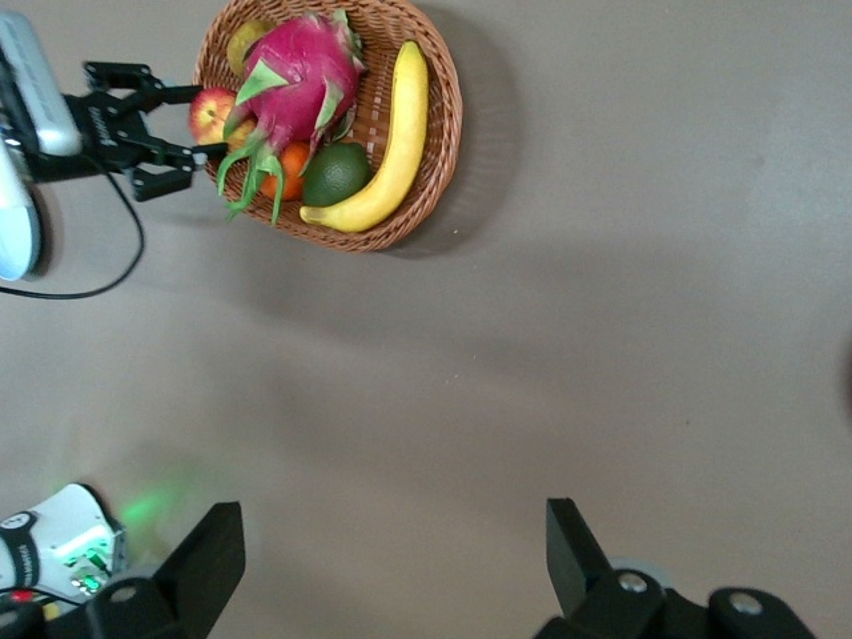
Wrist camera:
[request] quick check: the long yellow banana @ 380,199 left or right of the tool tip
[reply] left
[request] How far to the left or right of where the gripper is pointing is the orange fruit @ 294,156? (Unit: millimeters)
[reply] 122 mm to the left
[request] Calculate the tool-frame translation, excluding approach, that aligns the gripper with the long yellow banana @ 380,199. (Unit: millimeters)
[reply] 33 mm to the left, 139 mm up
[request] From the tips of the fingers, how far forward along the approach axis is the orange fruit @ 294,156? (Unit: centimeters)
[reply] approx. 38.6 cm
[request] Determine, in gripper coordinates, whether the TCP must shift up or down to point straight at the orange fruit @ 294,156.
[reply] up
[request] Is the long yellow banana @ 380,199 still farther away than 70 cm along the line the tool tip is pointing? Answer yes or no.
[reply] no
